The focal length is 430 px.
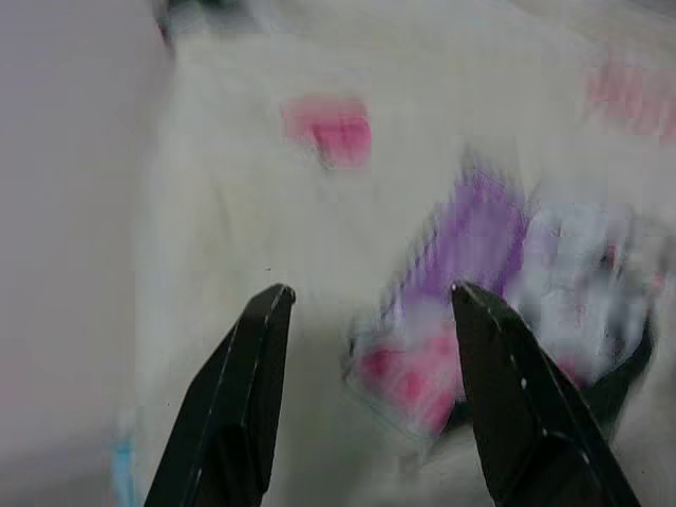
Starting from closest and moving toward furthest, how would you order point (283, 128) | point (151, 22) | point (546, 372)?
1. point (546, 372)
2. point (283, 128)
3. point (151, 22)

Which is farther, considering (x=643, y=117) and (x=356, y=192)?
(x=643, y=117)

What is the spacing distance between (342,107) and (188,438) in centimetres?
32.4

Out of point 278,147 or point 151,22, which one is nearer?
point 278,147

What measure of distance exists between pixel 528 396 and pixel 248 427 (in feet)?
0.153

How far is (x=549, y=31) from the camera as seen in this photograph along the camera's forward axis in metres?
0.422

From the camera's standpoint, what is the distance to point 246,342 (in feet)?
0.267

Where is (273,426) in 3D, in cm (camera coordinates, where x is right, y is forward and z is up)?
(-1.5, 8.9, -3.5)

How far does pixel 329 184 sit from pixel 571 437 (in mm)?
267

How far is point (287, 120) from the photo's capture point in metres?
0.342

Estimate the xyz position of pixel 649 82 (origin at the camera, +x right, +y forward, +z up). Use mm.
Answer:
(286, 405, 162)

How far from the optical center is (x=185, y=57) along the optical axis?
1.184 feet

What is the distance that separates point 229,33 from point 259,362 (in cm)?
37.4

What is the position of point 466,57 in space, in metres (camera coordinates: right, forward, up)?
(0.110, 0.390, 0.179)

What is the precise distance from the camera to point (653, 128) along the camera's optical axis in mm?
375

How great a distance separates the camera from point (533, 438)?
68 millimetres

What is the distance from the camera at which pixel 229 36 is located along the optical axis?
371mm

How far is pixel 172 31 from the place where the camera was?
0.376 metres

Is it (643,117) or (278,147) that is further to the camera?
(643,117)

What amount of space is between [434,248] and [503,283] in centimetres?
5.3

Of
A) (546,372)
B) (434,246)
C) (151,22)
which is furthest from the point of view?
(151,22)

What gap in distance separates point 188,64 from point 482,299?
34.9 cm

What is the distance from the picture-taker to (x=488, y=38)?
40.5 centimetres
